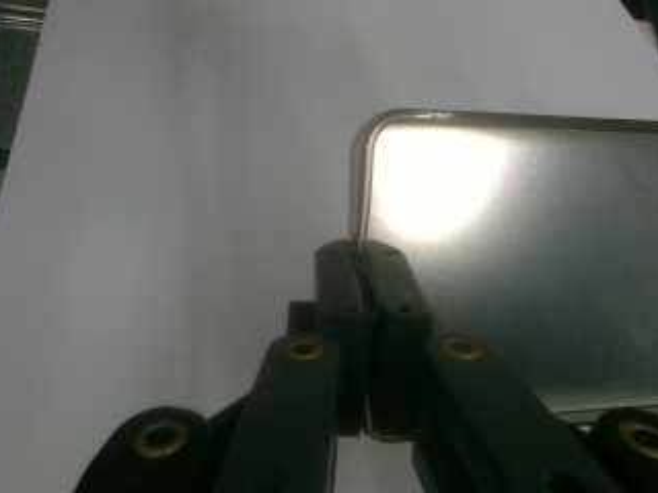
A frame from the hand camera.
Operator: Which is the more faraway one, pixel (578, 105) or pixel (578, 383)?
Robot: pixel (578, 105)
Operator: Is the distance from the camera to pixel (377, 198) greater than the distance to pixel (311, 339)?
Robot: yes
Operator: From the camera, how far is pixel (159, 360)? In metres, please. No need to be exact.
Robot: approximately 0.16 metres
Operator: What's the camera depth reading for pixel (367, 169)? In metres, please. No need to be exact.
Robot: approximately 0.09 metres
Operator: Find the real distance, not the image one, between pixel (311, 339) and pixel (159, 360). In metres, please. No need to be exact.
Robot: approximately 0.11 metres
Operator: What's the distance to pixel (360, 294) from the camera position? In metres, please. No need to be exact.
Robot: approximately 0.08 metres
